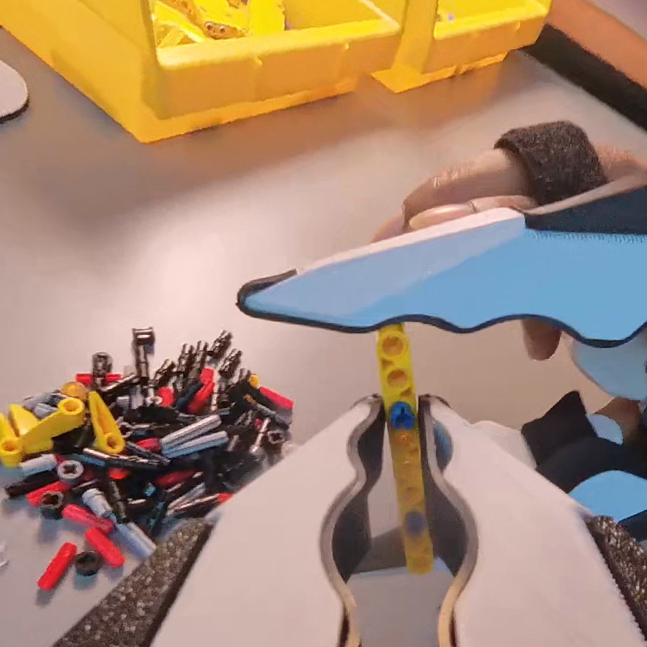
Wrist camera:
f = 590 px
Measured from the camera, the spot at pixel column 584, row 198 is 5.2 inches away.
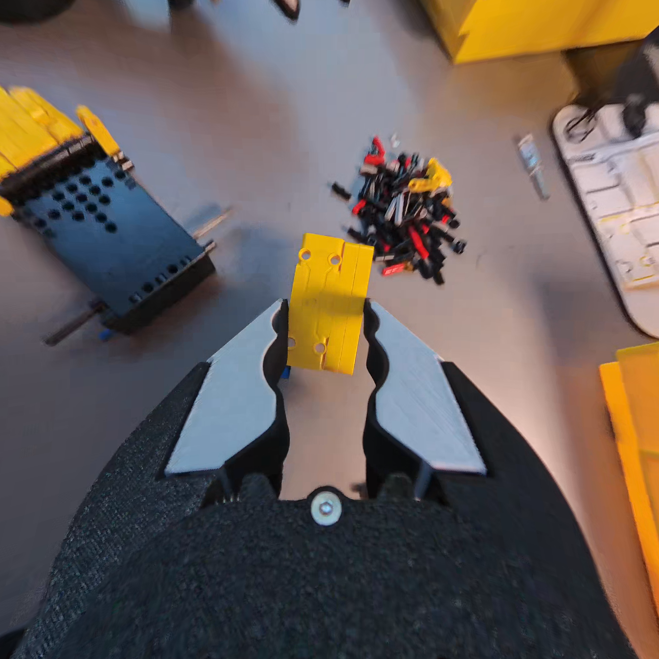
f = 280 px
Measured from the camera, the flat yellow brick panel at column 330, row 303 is 5.9 inches away.
